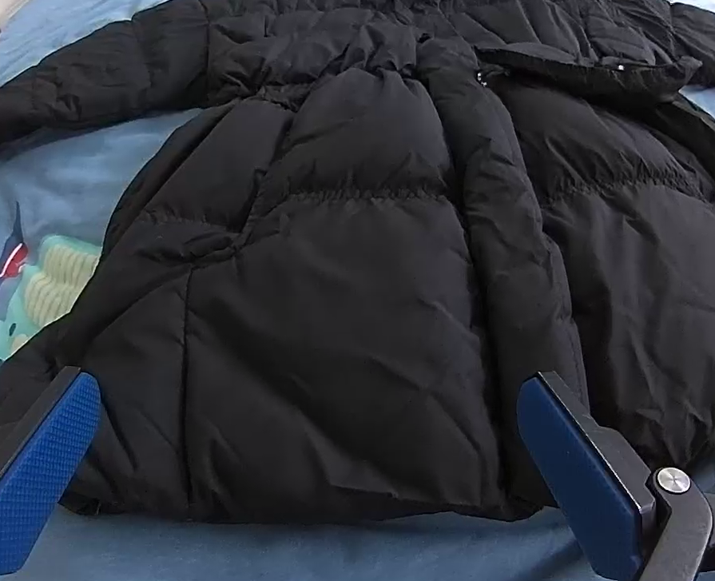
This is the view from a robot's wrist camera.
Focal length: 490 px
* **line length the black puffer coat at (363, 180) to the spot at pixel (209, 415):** 157mm
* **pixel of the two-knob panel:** not in the image
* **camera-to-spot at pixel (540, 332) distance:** 225mm
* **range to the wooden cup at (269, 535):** not found
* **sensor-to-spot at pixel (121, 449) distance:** 206mm
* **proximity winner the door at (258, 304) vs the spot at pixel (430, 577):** not in the image
